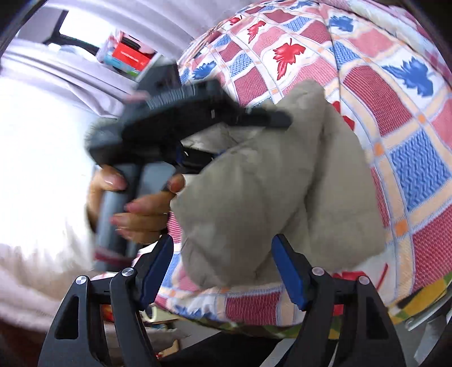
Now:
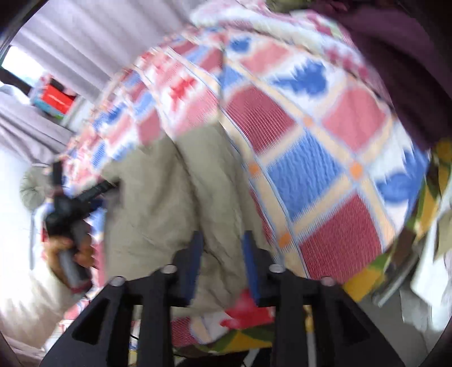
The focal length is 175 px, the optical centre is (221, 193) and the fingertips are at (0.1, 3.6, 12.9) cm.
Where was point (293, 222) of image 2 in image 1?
[410, 211]
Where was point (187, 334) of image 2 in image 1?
[271, 313]
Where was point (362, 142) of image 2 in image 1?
out of view
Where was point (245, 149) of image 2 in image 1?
[372, 128]
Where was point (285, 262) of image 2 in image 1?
[397, 249]
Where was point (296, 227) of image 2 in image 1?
[411, 216]
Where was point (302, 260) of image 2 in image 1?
[412, 250]
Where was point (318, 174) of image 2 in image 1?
[432, 172]
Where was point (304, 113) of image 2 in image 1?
[417, 107]
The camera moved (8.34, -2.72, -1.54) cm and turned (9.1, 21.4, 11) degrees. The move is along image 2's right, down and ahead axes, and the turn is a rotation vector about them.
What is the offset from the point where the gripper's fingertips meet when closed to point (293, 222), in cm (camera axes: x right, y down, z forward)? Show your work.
In image 1: (410, 211)
Lens distortion: too large to triangulate
Depth: about 19.6 cm
Right of the camera: about 8.7 cm
Down from the camera: about 3.5 cm
From the fingertips = (right, down, depth) - fingertips = (8.7, 3.5, 19.6) - (0.1, 3.6, 12.9) = (8.6, -0.1, 6.7) cm
If I closed now, would that point be between the fingertips? no
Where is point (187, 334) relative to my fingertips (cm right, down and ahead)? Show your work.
In image 1: (271, 313)
Lens distortion: too large to triangulate
Depth: about 18.3 cm
Right of the camera: about -4.8 cm
Down from the camera: about 20.1 cm
From the fingertips = (right, down, depth) - fingertips = (-4.8, 20.1, 18.3) - (0.1, 3.6, 12.9) = (-4.9, 16.5, 5.4) cm
If I closed now, would that point be between the fingertips? no
